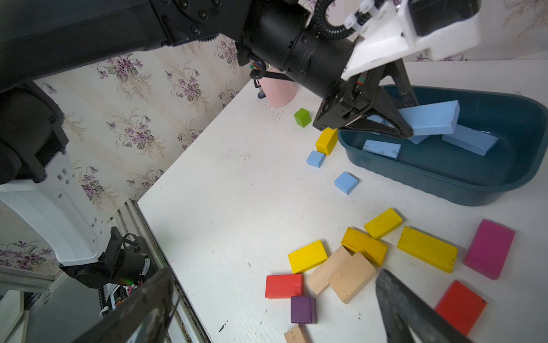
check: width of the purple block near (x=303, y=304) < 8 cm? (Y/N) Y.
